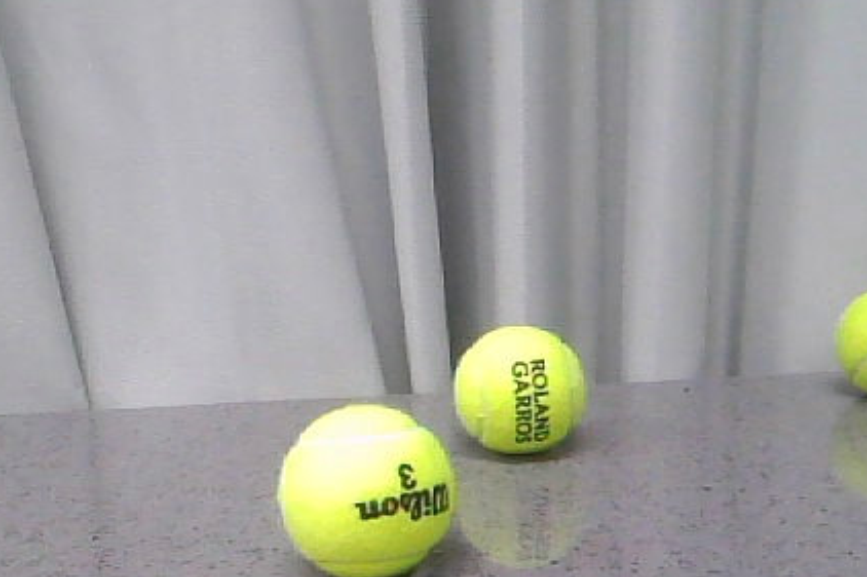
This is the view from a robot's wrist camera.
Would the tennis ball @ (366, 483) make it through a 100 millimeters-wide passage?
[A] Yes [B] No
A
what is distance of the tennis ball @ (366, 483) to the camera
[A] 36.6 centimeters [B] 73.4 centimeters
A
